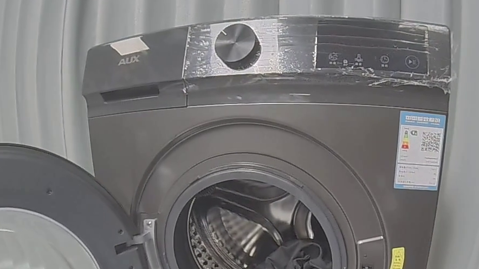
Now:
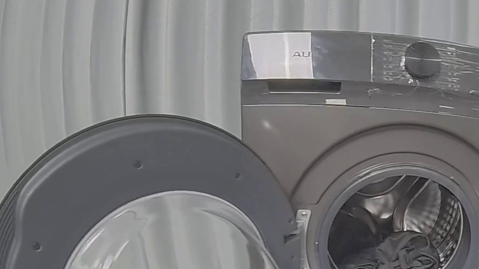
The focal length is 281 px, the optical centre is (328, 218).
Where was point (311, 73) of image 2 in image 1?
[131, 79]
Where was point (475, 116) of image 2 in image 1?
[311, 102]
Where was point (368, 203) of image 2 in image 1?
[273, 208]
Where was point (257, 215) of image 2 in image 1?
[78, 226]
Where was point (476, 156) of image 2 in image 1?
[321, 151]
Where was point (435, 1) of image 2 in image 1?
out of view
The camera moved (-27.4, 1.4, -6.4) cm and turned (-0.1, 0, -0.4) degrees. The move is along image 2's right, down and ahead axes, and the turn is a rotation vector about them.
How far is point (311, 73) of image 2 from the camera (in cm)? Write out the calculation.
Same point in image 1: (131, 79)
Lens distortion: too large to triangulate
Estimated depth: about 41.7 cm
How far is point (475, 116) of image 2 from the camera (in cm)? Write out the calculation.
Same point in image 1: (311, 102)
Lens distortion: too large to triangulate
Estimated depth: about 43.2 cm
